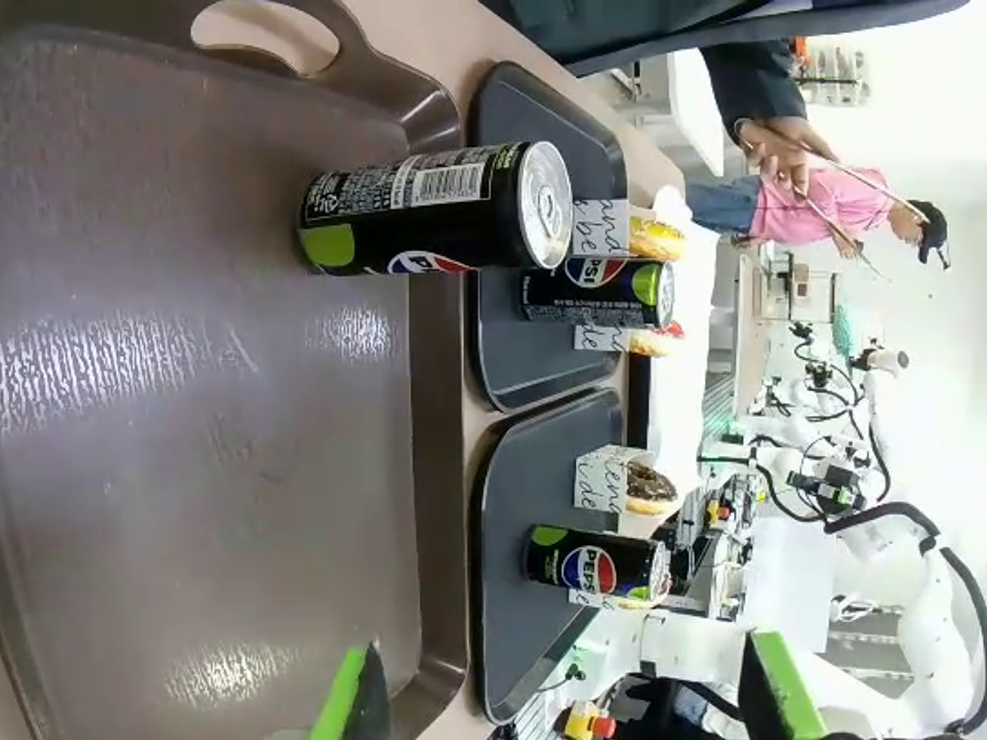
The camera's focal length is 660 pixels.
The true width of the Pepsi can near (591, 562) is 5.0 centimeters.
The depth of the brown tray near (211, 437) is 25.2 centimeters.
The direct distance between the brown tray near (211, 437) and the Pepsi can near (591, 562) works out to 34.7 centimeters.
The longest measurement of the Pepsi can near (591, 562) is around 12.3 centimeters.
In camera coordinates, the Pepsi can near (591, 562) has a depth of 53.1 centimeters.
